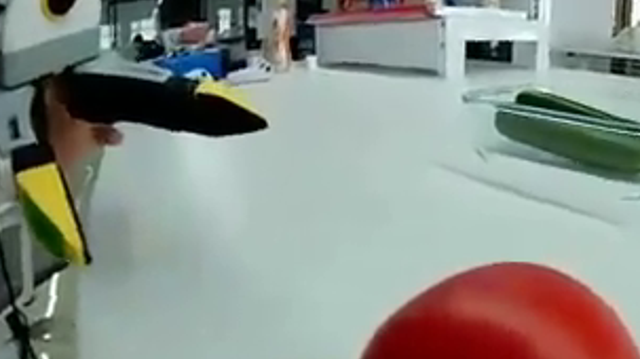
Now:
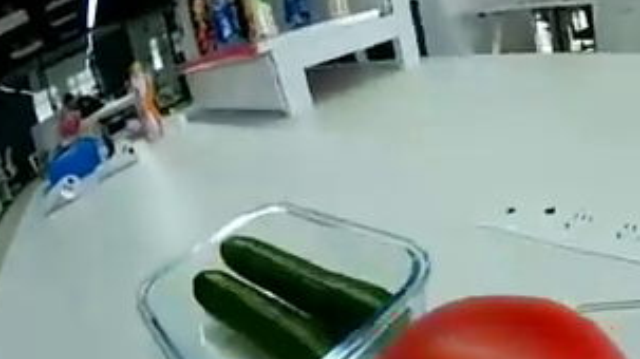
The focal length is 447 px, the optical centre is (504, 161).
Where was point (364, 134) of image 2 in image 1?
hidden
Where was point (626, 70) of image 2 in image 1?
out of view
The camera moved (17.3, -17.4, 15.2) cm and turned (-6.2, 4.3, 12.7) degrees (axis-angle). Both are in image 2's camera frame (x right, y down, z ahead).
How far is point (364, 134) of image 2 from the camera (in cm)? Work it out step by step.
Same point in image 1: hidden, so can't triangulate
Depth by eye ≈ 64.6 cm
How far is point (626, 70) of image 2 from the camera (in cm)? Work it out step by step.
Same point in image 1: out of view, so can't triangulate
Depth by eye ≈ 74.6 cm
